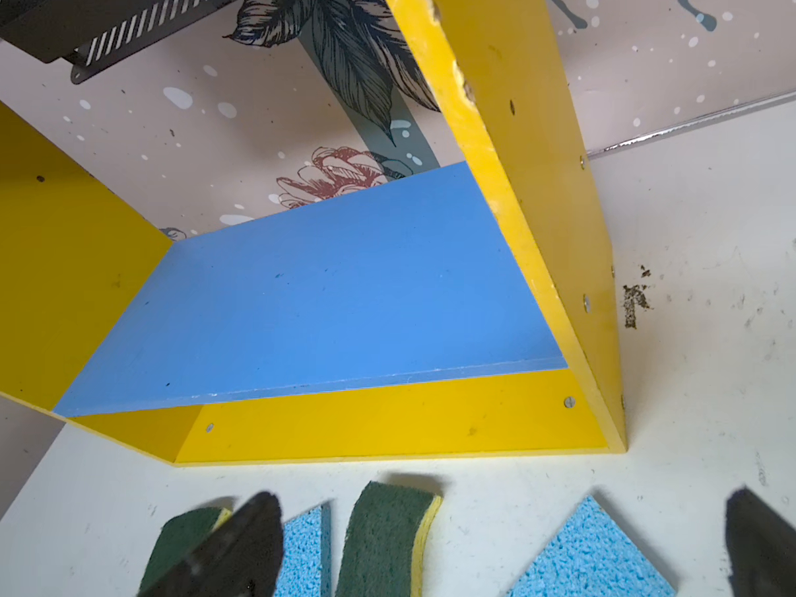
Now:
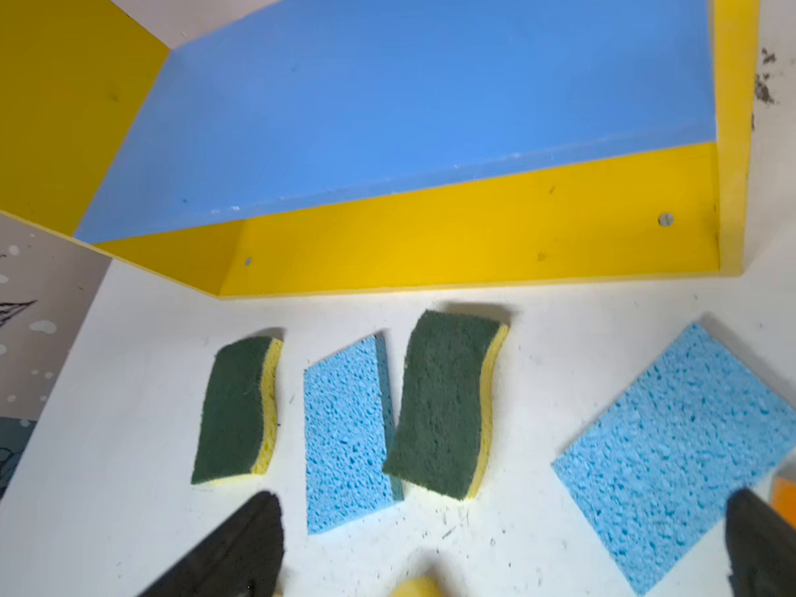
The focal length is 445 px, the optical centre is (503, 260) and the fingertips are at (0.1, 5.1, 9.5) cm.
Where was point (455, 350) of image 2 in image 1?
[392, 521]
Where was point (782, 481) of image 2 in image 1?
out of view
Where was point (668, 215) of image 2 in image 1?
[571, 399]
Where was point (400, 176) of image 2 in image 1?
[353, 381]
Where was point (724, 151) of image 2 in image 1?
[576, 374]
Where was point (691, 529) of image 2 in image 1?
out of view
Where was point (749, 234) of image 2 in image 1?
[631, 417]
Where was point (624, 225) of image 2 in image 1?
[537, 406]
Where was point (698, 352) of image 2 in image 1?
[591, 523]
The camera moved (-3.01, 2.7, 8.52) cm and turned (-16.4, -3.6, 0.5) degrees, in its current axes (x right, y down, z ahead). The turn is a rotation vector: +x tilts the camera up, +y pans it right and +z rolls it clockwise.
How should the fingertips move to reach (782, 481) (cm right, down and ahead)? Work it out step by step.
Same point in image 1: out of view, so can't triangulate
Depth: about 21.9 cm
Right of the camera: about 13.8 cm
Down from the camera: about 10.2 cm
Offset = (right, down, depth) - fingertips = (13.8, 10.2, 21.9) - (0.1, 5.1, 9.5) = (13.7, 5.1, 12.4) cm
Between the fingers? no
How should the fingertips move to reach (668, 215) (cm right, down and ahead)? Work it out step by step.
Same point in image 1: (571, 399)
Lens distortion: small
Without the rotation = (571, 399) rotated by (16.4, 3.6, -0.5) degrees = (597, 267)
Shift in x = 597 - 668 = -71 px
Pixels from centre = 597 - 503 = 94 px
Depth = (focal length * move right - pixels from centre * move ahead) / shift = (445 * (-3.01) - 94 * 8.52) / (-71) = (-1339.45 - 800.88) / (-71) = -2140.33 / (-71) = 30.1 cm
Right of the camera: about 11.2 cm
Down from the camera: about -2.8 cm
Offset = (right, down, depth) - fingertips = (11.2, -2.8, 30.1) - (0.1, 5.1, 9.5) = (11.1, -7.9, 20.6) cm
Between the fingers? no
